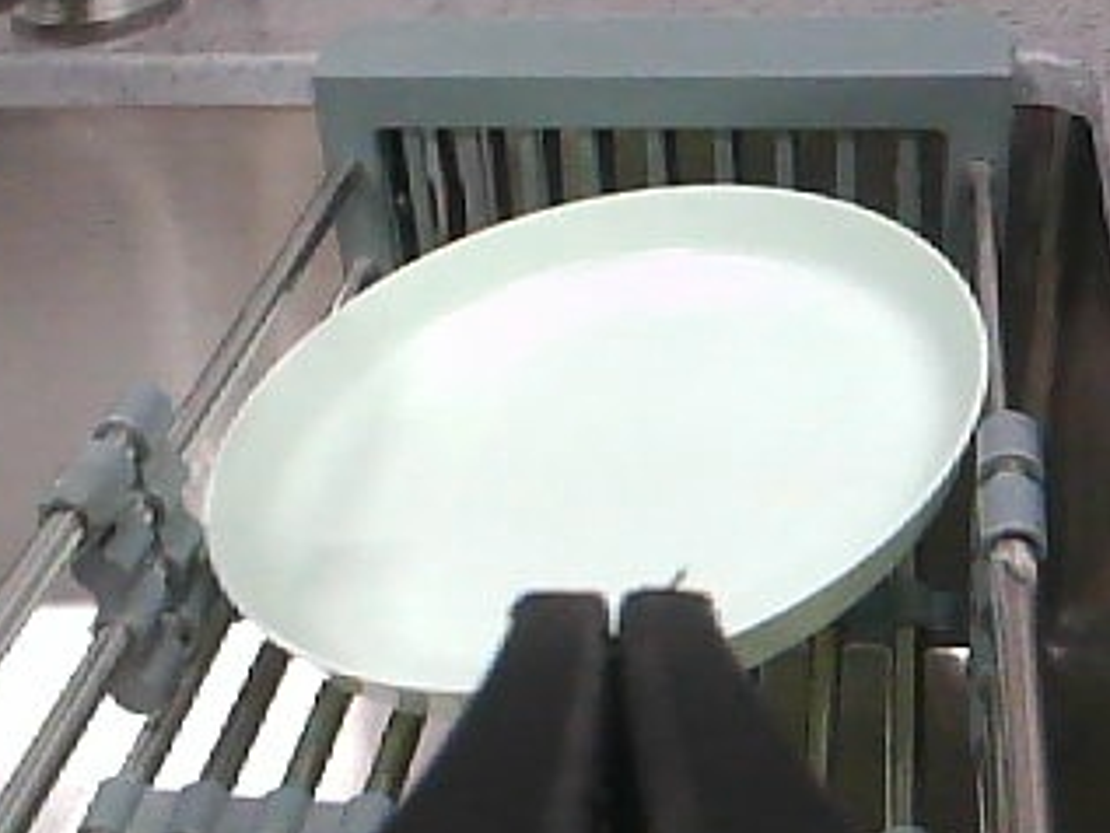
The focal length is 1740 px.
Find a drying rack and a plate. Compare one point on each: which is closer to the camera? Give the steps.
Drying rack: pixel (460, 127), depth ≈ 47.0 cm
Plate: pixel (709, 390), depth ≈ 40.7 cm
Depths: 40.7 < 47.0
Closer to the camera: plate
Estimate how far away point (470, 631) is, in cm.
34.9
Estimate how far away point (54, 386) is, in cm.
53.9
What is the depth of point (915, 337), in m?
0.39
